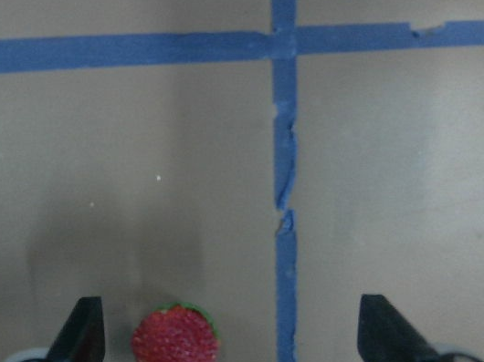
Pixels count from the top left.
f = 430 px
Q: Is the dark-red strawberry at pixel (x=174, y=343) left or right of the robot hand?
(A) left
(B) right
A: (A) left
